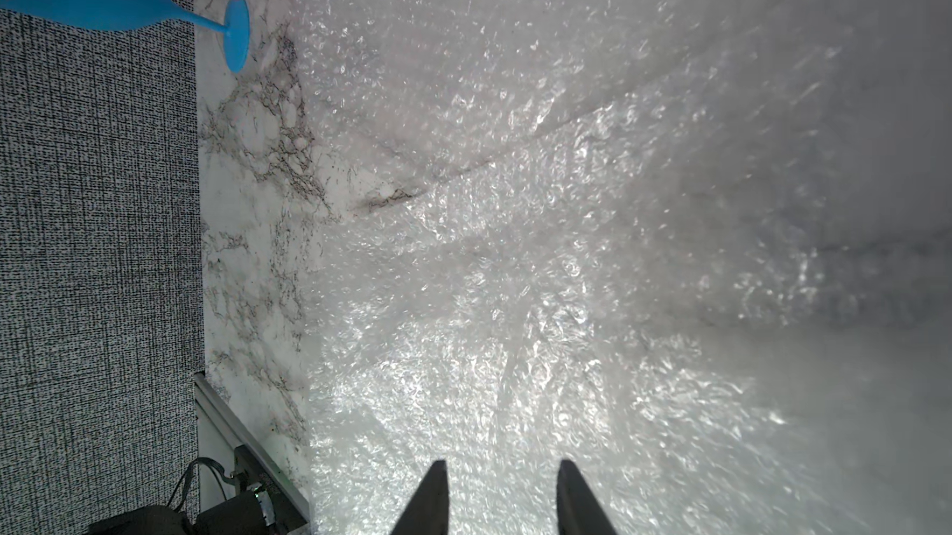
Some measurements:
Input: How far are the tips of the gripper jaws from the bubble wrap at 626,294?
Output: roughly 10 centimeters
